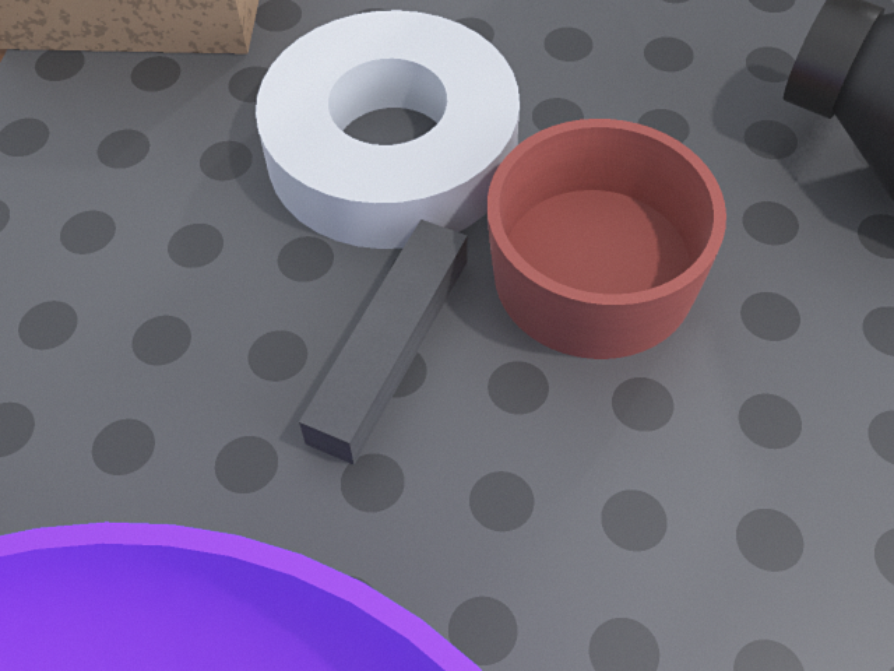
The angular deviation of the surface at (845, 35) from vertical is 62°.
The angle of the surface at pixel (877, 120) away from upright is 9°.
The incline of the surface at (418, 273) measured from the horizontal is 0°.
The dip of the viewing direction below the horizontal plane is 58°.
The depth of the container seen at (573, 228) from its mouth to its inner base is 0.02 m.
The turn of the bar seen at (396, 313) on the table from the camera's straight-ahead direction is 26°.
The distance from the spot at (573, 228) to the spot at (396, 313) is 0.05 m.
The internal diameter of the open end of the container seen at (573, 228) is 0.05 m.
